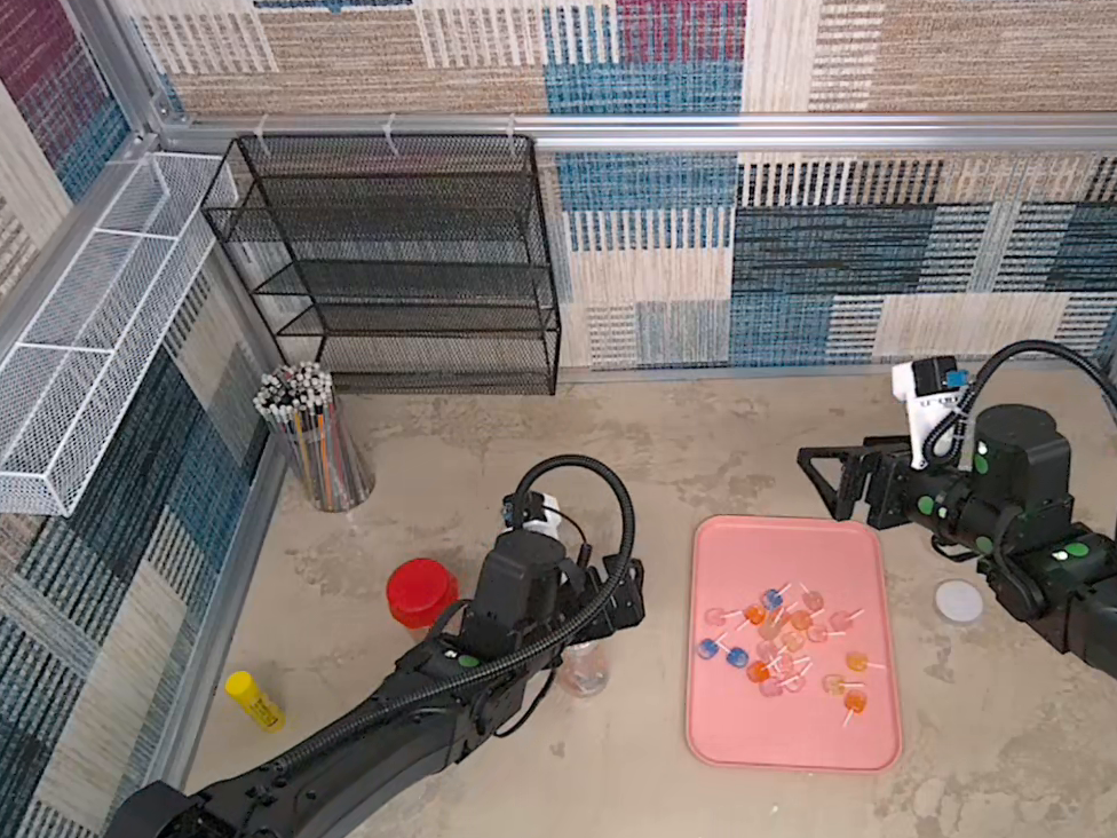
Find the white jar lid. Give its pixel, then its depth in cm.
(955, 600), 99.8 cm
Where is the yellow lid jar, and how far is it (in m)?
(242, 685), 0.846 m
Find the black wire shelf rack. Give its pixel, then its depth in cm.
(391, 263), 112.5 cm
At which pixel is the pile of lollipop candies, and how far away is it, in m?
(784, 639), 0.968 m
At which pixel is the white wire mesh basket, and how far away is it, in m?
(147, 238), 0.892 m
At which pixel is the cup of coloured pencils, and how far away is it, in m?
(302, 397), 0.959 m
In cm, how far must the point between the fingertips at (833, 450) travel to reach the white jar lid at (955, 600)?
29.9
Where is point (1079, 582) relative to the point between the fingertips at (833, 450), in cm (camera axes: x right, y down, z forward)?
12.7, 9.2, -22.5
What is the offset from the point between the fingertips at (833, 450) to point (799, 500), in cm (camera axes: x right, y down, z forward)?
0.8, 6.1, 27.5
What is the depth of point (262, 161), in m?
0.960
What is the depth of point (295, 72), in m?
0.917
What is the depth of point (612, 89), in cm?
94.5
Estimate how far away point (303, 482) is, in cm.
105.4
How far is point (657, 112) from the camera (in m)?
0.974
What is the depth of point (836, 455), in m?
0.740
